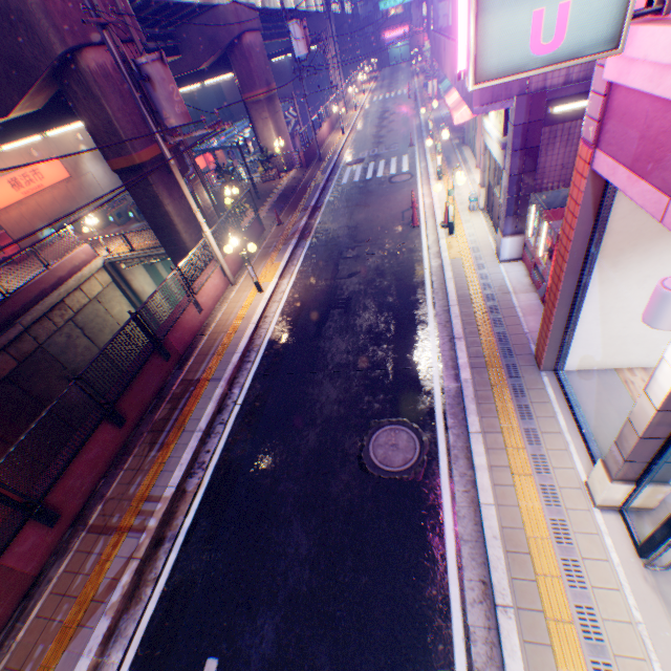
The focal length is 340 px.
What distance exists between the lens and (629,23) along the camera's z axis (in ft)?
11.1

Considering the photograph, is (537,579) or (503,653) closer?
(503,653)

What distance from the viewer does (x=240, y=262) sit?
14711 mm

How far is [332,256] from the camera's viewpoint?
46.1ft

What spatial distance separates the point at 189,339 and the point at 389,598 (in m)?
9.18

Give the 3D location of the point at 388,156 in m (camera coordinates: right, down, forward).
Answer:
(3.59, -12.10, 22.72)

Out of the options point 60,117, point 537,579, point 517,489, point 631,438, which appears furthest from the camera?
point 60,117

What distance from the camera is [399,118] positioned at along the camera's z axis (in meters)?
30.6

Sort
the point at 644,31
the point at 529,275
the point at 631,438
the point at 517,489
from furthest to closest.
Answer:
the point at 529,275 > the point at 517,489 > the point at 631,438 > the point at 644,31

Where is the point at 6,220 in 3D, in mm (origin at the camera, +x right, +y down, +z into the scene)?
(-21890, -7646, 22344)

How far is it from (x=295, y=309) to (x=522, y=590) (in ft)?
30.5

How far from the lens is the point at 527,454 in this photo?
6.15 m

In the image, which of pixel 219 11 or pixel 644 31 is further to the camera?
pixel 219 11

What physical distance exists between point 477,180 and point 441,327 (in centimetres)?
1021

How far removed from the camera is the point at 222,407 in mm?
9102

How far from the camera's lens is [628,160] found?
383 cm

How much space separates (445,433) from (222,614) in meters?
5.14

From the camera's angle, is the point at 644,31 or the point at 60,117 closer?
the point at 644,31

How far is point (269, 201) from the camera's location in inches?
789

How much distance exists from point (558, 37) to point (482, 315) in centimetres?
659

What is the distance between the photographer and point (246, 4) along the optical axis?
66.1ft

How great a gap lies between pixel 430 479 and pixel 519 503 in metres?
1.50

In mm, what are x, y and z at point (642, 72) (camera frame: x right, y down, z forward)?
(3026, -2592, 3311)
